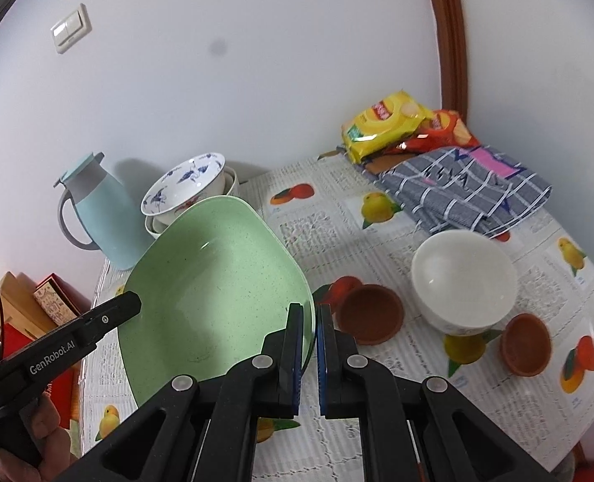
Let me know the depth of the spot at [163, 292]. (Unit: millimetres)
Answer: 172 millimetres
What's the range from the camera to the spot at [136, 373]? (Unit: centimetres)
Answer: 13 centimetres
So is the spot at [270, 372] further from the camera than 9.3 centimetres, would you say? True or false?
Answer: false
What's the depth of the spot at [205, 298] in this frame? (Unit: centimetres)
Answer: 16 centimetres
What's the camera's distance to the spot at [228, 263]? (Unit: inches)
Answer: 6 inches
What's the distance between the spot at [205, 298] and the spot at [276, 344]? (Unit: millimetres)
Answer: 97 millimetres
